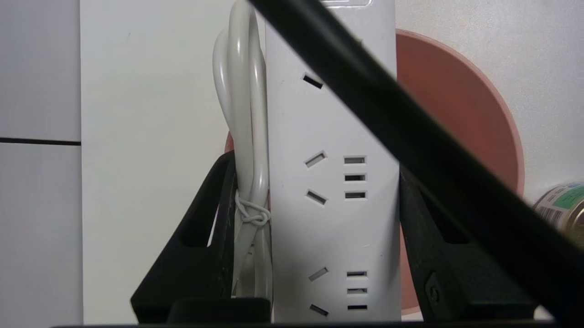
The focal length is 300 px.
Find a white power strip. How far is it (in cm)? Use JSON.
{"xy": [333, 167], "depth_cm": 10.3}
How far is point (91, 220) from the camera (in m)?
0.300
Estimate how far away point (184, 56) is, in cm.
26.6
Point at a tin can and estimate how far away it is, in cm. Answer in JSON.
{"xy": [558, 206], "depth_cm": 17.5}
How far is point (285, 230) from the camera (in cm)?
10.3
